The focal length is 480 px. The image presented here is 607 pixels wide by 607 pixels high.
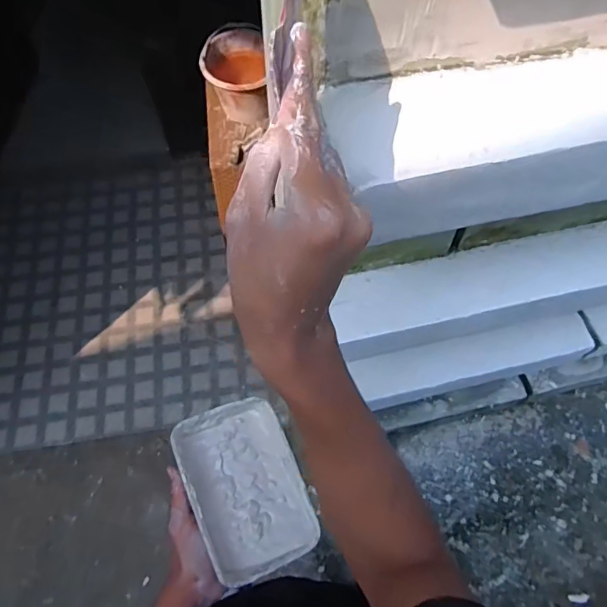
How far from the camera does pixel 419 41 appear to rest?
0.340 m

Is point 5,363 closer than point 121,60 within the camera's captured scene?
Yes

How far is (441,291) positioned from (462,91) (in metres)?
0.285

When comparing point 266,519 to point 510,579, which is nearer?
point 266,519

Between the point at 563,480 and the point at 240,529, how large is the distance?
1.416m

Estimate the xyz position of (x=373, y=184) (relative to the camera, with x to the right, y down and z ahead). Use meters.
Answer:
(0.047, -0.080, 0.320)

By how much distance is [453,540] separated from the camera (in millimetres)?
1448

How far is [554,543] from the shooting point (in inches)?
57.24

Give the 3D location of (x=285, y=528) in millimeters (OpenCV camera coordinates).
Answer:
(-19, 240, 508)

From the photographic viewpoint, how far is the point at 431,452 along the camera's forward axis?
154.6cm

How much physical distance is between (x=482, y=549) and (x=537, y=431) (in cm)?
42.5

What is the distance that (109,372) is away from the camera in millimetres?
1720

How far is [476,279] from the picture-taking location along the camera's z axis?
614 millimetres

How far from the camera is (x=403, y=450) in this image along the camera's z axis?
1524 millimetres

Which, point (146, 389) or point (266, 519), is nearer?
point (266, 519)

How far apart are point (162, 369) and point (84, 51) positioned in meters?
1.428

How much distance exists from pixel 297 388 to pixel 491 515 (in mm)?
1479

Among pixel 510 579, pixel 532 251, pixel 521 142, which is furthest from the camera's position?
pixel 510 579

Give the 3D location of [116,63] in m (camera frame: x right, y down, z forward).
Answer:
(-0.817, -1.049, 2.082)

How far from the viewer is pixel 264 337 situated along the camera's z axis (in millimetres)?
262

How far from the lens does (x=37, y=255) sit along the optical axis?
1.984 meters

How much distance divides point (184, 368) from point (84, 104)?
1.319m

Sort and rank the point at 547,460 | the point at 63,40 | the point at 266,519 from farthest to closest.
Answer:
the point at 63,40
the point at 547,460
the point at 266,519
